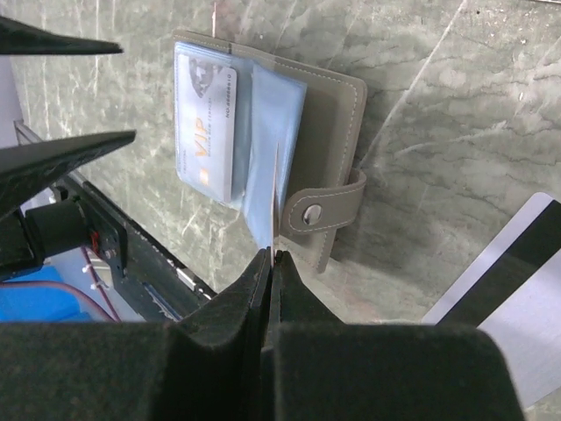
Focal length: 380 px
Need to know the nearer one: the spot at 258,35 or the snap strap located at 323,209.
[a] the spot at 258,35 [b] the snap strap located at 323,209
b
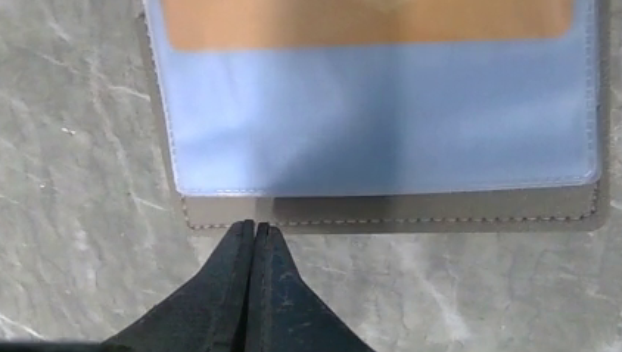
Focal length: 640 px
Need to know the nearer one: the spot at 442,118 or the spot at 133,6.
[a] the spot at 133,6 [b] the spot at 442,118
b
